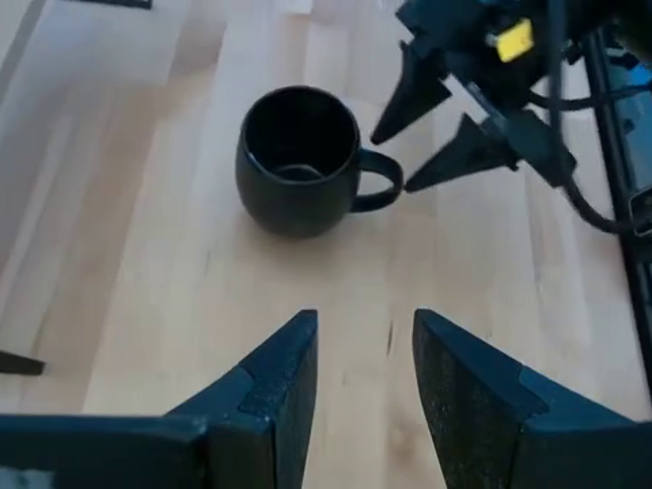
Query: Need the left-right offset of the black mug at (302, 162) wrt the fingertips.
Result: left: 2.9 centimeters
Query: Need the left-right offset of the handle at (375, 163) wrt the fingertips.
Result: right: 3.0 centimeters
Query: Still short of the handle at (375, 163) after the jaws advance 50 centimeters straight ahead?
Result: no
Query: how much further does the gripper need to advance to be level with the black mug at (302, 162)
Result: 29.0 centimeters
